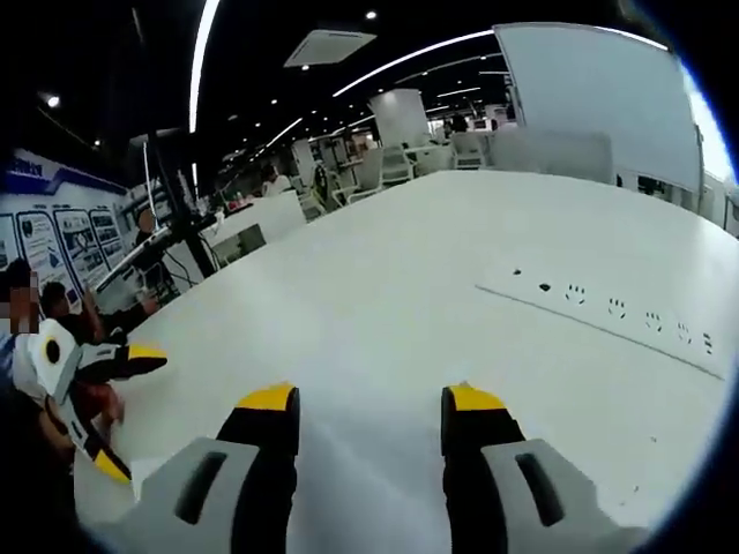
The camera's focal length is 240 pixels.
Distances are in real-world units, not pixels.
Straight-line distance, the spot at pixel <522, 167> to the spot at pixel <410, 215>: 23.2 in.
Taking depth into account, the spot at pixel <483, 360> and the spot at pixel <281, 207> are 77.5 in apart.
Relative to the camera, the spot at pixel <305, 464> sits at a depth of 4.1 in.
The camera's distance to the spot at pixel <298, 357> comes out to 7.3 in.
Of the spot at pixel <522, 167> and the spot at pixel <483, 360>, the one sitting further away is the spot at pixel <522, 167>.
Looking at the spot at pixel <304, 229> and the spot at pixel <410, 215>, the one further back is the spot at pixel <304, 229>.
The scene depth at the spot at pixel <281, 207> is 71.5 in.
